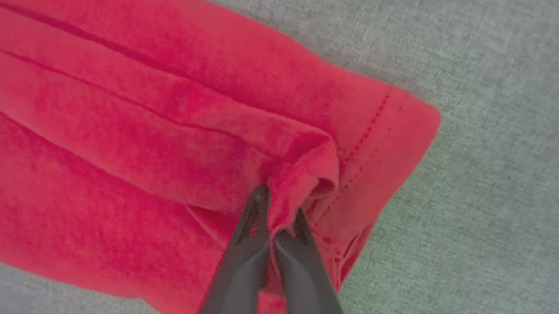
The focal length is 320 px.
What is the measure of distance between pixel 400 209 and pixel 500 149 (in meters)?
0.038

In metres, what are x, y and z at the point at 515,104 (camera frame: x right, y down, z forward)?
(0.076, -0.017, 0.104)

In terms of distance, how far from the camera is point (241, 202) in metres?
0.104

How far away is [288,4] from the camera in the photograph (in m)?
0.099

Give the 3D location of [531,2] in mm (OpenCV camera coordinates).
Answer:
(79, -49, 98)

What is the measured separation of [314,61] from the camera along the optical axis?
96 millimetres

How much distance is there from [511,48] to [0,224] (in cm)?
19.2

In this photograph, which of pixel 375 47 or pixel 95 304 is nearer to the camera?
pixel 375 47

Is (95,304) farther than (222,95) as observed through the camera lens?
Yes

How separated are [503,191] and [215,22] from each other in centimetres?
11.0

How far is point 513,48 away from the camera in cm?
10.0

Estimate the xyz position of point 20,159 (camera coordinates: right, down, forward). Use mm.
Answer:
(-94, 1, 112)

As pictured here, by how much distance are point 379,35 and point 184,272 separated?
0.105m

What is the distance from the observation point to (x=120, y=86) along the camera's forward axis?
0.099 m

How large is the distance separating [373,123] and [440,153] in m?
0.029

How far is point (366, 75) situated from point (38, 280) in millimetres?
159

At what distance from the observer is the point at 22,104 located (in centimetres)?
10.2

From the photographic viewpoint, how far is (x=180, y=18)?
9.5cm

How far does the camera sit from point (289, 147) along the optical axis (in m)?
0.097

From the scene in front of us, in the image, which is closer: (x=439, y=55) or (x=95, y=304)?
(x=439, y=55)

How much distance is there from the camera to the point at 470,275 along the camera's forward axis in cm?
11.6
